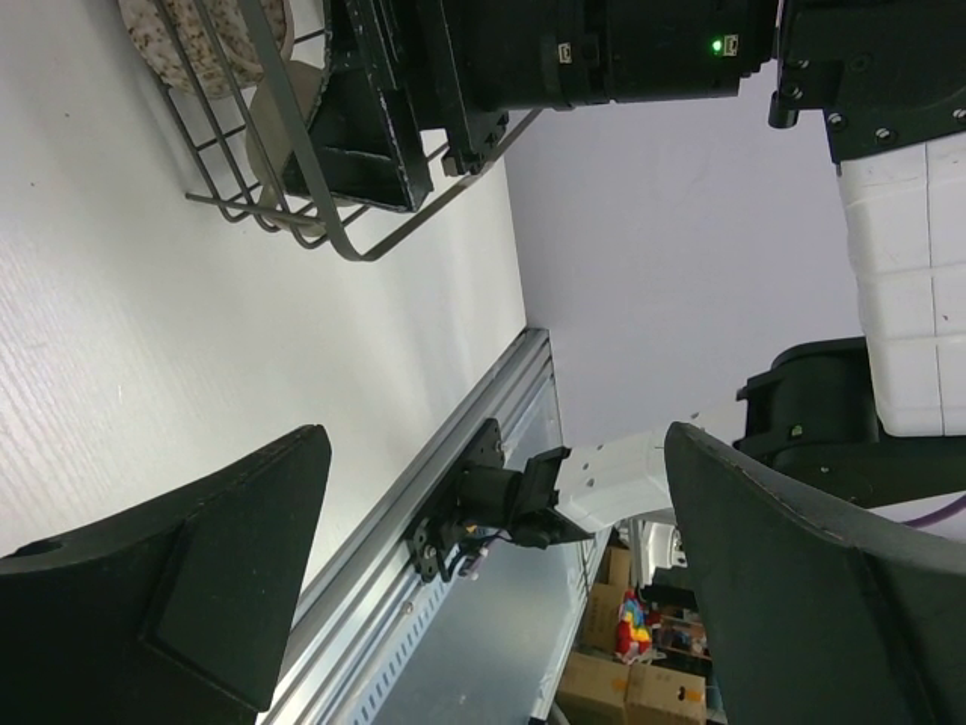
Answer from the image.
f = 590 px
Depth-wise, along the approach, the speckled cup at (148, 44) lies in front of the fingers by 20 centimetres.
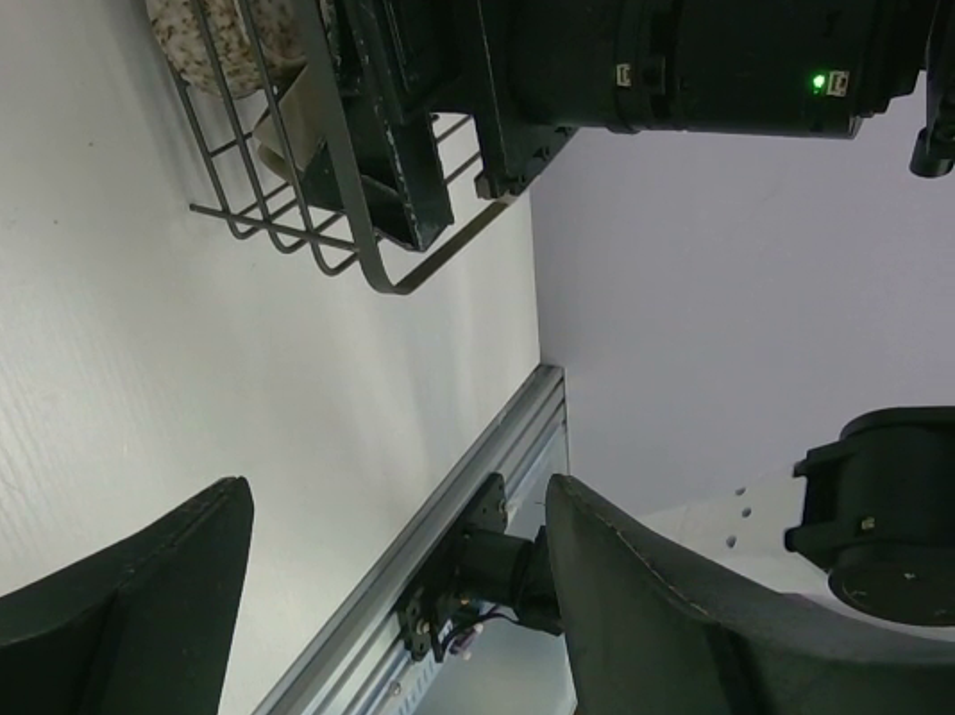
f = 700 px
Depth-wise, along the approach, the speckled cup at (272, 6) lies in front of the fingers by 22 centimetres.
